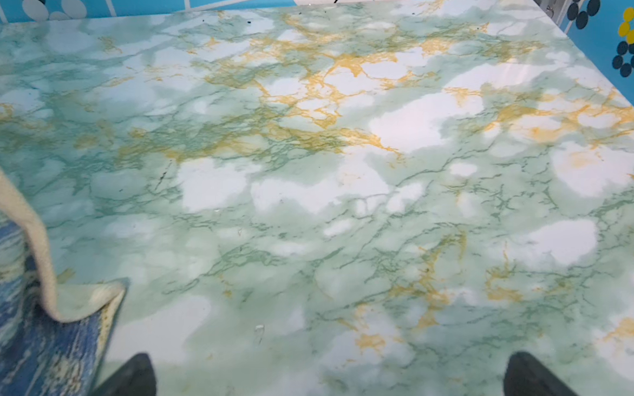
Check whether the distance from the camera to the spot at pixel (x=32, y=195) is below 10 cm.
nope
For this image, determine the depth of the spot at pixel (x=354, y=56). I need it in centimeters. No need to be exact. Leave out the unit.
31
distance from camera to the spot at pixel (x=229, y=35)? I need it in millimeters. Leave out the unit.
335
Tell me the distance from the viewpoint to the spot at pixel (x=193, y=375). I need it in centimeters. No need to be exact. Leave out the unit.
17
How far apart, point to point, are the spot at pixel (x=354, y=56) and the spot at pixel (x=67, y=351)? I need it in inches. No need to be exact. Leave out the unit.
11
